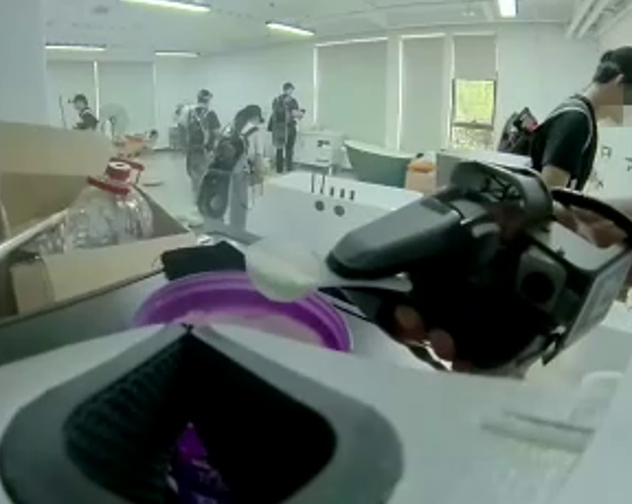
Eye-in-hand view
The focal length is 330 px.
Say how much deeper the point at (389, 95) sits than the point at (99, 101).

roughly 1.21 metres

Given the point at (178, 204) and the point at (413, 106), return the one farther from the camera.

the point at (413, 106)

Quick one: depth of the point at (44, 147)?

roughly 0.91 metres

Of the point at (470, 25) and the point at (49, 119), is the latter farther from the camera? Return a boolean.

false

